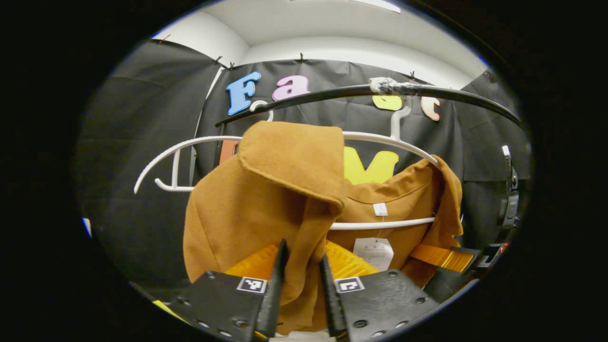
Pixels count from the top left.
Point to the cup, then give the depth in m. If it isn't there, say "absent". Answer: absent
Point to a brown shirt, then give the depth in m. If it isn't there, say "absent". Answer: (266, 199), 0.107 m
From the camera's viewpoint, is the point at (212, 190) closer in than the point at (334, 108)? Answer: yes
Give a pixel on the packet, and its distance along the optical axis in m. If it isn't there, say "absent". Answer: absent
